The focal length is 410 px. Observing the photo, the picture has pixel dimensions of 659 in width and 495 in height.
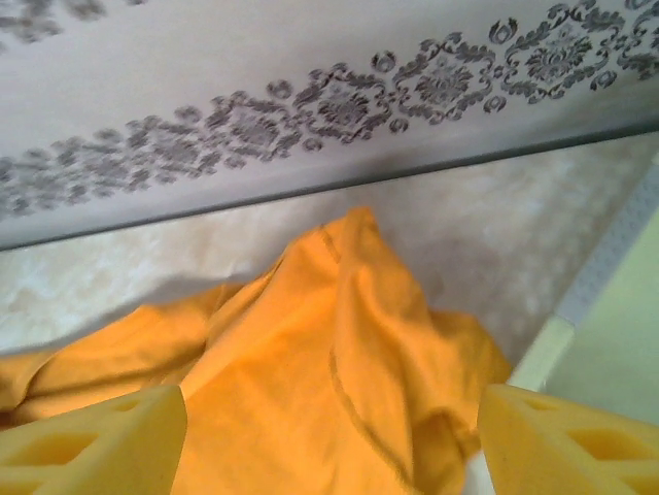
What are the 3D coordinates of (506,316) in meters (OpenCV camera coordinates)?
(0.109, 0.039, 0.248)

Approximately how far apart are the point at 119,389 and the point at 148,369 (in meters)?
0.027

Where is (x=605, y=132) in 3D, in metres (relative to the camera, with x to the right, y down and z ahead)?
(0.182, -0.078, 0.264)

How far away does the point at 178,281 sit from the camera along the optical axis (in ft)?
1.071

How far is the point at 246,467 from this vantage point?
266mm

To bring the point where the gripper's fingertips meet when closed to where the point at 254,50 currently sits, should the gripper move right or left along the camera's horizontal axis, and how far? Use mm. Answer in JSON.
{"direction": "left", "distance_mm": 38}

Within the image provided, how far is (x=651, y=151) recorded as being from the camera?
9.92 inches

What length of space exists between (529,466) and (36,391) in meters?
0.378

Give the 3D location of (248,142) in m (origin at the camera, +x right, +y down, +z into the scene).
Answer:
(-0.054, -0.073, 0.271)

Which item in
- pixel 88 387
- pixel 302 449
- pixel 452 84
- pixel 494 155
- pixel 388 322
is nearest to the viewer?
pixel 388 322

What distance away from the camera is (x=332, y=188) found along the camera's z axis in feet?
1.036

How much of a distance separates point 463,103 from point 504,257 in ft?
0.325

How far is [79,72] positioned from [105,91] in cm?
1.5

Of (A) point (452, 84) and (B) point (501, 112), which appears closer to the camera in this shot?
(A) point (452, 84)

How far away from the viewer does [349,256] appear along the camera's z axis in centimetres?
20.6

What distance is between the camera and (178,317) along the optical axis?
0.288m

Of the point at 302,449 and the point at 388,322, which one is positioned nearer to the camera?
the point at 388,322

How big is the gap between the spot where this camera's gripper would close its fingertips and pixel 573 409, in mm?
49

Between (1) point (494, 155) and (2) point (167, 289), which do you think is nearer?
(1) point (494, 155)

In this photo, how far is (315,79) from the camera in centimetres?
22.1

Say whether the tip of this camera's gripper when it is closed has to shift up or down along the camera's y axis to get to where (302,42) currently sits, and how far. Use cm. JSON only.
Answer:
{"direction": "up", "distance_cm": 13.8}

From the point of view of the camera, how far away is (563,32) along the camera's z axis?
0.653 ft

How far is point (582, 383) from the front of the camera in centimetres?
22.6

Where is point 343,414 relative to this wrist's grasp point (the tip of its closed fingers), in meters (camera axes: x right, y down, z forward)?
(0.006, 0.047, 0.113)

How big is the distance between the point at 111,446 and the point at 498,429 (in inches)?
2.89

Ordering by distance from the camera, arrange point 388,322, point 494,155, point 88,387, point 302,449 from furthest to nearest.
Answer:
1. point 88,387
2. point 494,155
3. point 302,449
4. point 388,322

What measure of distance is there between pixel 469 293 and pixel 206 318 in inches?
7.05
